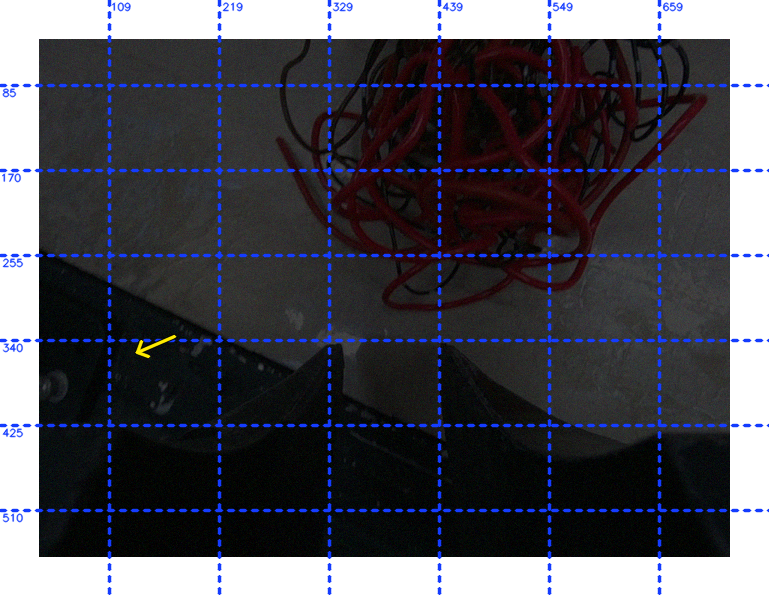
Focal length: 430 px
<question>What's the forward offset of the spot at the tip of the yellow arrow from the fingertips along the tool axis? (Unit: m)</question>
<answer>0.020 metres.</answer>
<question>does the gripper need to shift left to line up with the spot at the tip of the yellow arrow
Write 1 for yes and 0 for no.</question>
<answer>1</answer>
